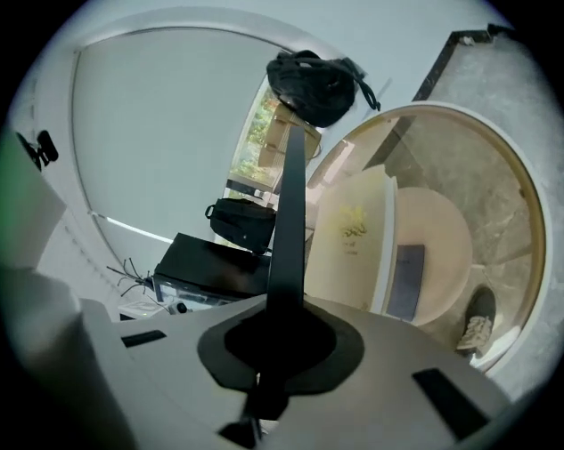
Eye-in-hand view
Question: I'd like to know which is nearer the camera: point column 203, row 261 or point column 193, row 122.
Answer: Point column 193, row 122.

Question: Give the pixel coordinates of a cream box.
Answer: column 348, row 238

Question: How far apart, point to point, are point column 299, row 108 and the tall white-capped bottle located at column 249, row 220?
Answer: Tall white-capped bottle not found.

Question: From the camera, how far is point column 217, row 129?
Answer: 26.4in.

